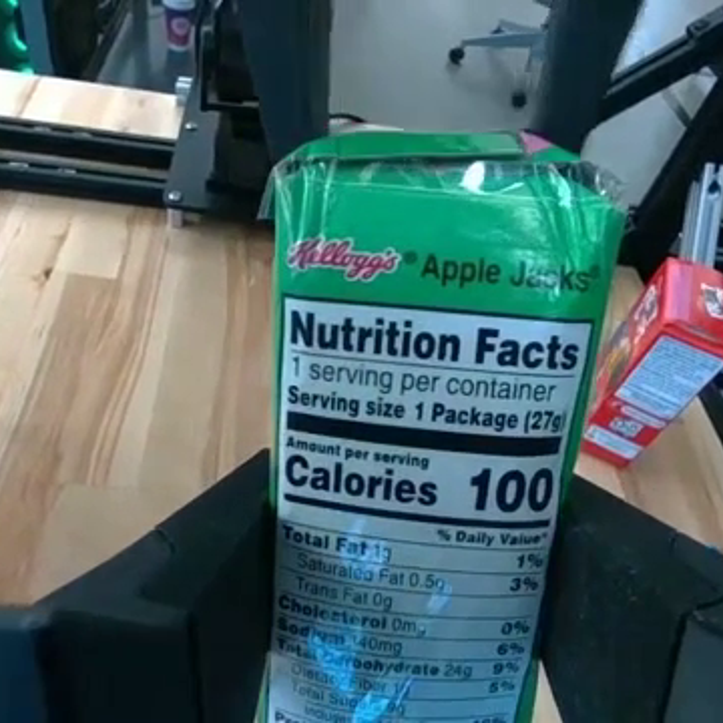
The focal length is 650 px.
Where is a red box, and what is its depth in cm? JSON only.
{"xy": [671, 348], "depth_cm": 36.6}
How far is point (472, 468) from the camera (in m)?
0.078
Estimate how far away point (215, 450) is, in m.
0.397
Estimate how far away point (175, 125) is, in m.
0.615
